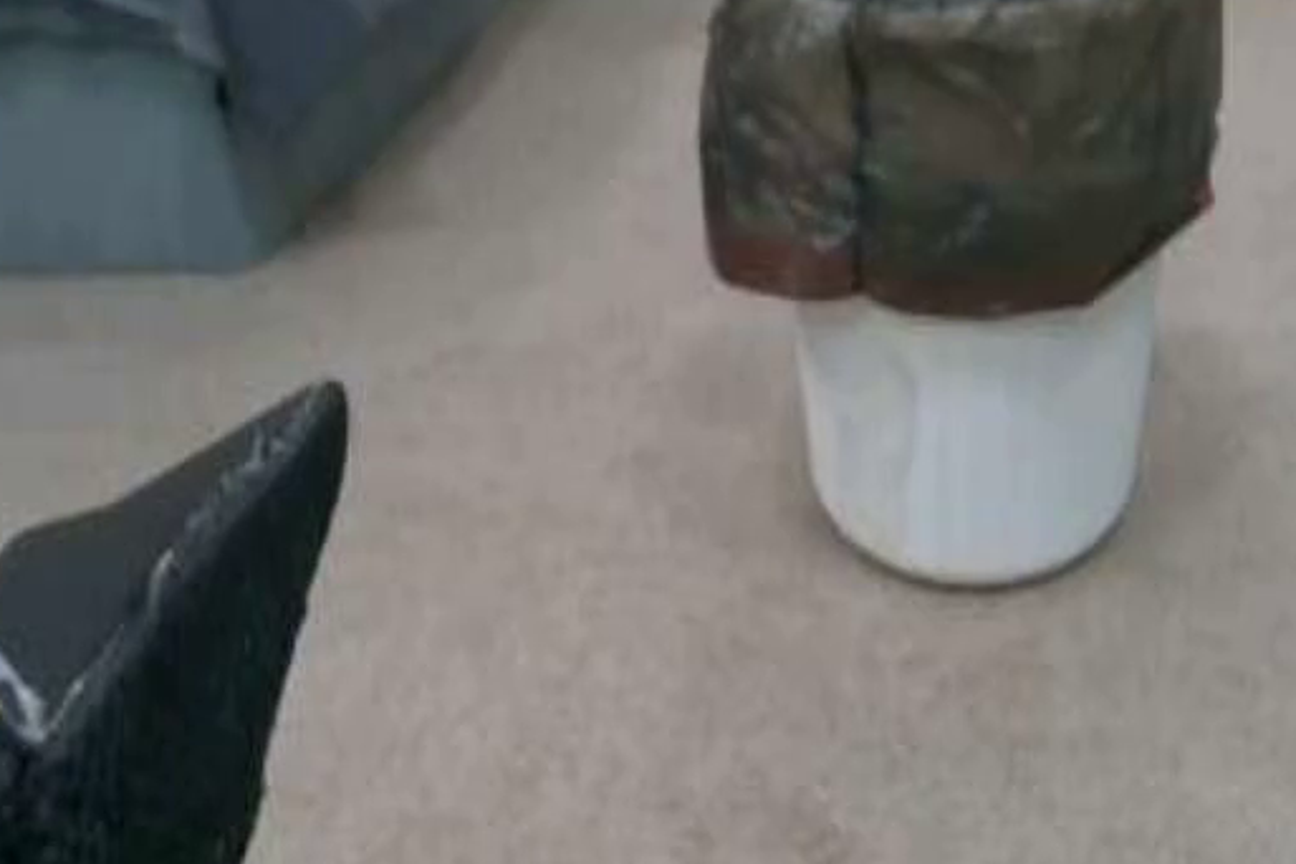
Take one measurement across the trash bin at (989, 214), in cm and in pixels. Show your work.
Physical span ≈ 23.8 cm
Endpoints: (706, 205), (1191, 221)
Apparent span = sqrt((1191 - 706)^2 + (221 - 205)^2) = 485 px
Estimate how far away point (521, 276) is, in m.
1.011
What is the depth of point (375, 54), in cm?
122.3
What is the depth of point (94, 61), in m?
1.006
